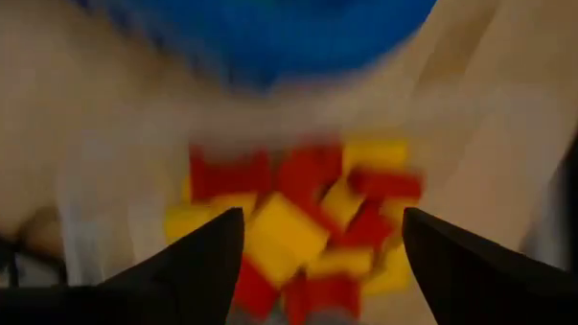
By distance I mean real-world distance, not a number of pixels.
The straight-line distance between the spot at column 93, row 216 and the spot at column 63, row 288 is 27.3 centimeters.
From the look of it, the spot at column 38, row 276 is 25.0 centimeters from the camera.
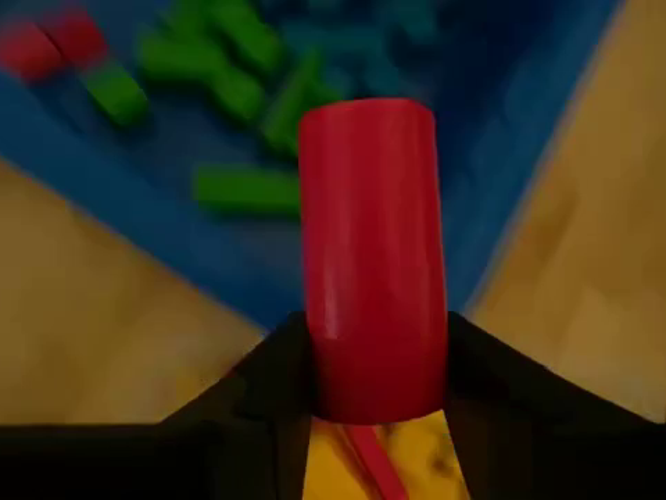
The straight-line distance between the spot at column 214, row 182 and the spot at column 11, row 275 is 15.4 centimeters.
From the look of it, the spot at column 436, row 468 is 32.0 centimeters from the camera.
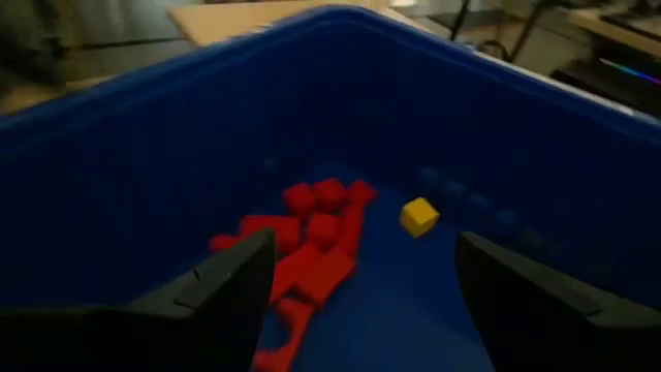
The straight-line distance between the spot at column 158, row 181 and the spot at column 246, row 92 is 10.5 centimeters.
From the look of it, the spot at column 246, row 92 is 29.6 centimeters from the camera.
